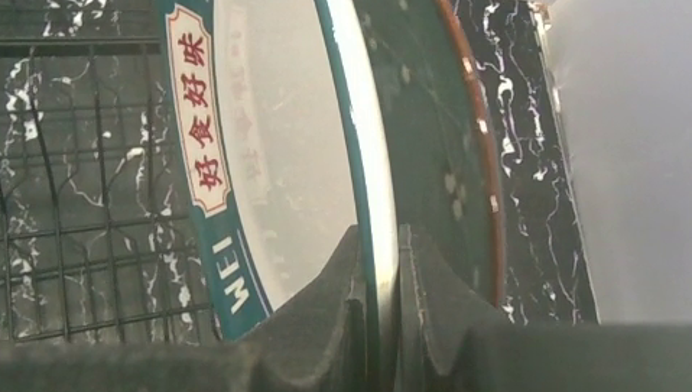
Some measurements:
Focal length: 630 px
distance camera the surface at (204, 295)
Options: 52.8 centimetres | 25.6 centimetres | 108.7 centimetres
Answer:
52.8 centimetres
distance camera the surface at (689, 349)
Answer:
3.3 centimetres
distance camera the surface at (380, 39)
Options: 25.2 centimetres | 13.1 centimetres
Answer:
25.2 centimetres
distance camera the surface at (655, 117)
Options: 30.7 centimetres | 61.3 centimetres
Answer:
61.3 centimetres
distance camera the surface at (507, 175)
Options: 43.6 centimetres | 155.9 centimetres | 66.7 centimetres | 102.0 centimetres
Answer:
66.7 centimetres
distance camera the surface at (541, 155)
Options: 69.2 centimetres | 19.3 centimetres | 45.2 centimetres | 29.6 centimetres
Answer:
69.2 centimetres
